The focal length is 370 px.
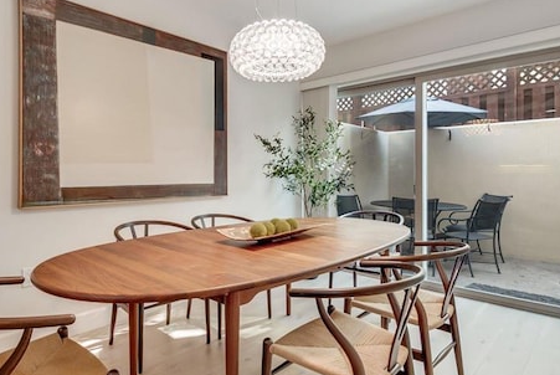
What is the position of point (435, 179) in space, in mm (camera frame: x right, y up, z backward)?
(1460, 79, -3622)

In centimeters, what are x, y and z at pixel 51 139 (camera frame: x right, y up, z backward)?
(-145, 30, -225)

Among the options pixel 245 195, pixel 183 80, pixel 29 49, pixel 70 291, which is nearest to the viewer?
pixel 70 291

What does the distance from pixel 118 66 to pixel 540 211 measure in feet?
11.3

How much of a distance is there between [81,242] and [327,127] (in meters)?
2.70

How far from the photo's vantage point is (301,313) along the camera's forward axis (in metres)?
2.84

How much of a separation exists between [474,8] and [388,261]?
2767 mm

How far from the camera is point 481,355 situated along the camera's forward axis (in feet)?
7.50

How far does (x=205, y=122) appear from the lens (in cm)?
323

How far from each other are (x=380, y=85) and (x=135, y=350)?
10.9 feet

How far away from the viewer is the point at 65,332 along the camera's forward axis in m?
1.33

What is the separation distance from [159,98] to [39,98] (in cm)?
87

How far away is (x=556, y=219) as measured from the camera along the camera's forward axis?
3039mm

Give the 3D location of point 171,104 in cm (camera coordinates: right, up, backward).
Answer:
(-89, 67, -295)

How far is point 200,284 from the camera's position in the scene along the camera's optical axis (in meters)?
1.18

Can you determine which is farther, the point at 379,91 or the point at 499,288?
the point at 379,91

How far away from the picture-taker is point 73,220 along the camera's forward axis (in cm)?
243

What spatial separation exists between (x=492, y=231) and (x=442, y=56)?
5.18 feet

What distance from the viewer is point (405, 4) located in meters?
3.17

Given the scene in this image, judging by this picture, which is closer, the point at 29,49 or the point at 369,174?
the point at 29,49

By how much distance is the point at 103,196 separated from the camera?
2.53 metres

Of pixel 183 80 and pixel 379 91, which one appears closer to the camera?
pixel 183 80

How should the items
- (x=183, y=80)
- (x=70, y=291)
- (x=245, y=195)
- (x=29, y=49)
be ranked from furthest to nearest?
1. (x=245, y=195)
2. (x=183, y=80)
3. (x=29, y=49)
4. (x=70, y=291)
